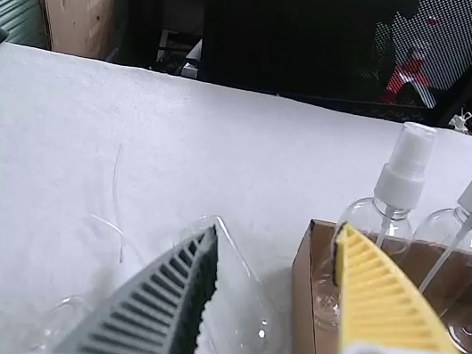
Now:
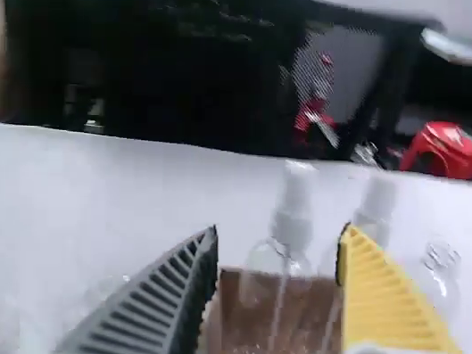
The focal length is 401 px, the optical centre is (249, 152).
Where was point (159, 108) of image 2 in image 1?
[248, 61]
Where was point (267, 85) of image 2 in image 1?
[363, 42]
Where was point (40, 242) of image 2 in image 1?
[140, 179]
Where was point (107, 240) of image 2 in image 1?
[199, 184]
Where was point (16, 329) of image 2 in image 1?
[119, 254]
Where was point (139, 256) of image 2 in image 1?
[228, 202]
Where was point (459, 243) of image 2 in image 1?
out of view
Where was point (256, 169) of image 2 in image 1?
[344, 130]
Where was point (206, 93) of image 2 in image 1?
[297, 47]
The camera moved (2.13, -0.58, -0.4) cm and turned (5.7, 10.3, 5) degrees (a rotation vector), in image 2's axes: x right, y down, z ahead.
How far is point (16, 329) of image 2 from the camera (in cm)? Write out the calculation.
In image 1: (119, 254)
Lens distortion: small
Corrected for the turn = (119, 254) rotated by (-5.7, -10.3, -5) degrees = (40, 324)
Parallax in x = 40 − 16 = 24 px
Pixels from centre = 40 − 249 = -209 px
Depth = (focal length × move right − pixels from centre × move ahead) / parallax = (401 × 2.13 − (-209) × (-0.4)) / 24 = (854.13 − 83.6) / 24 = 770.53 / 24 = 32.1 cm
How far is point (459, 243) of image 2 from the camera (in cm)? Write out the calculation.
In image 1: out of view, so can't triangulate
Depth ≈ 53.6 cm
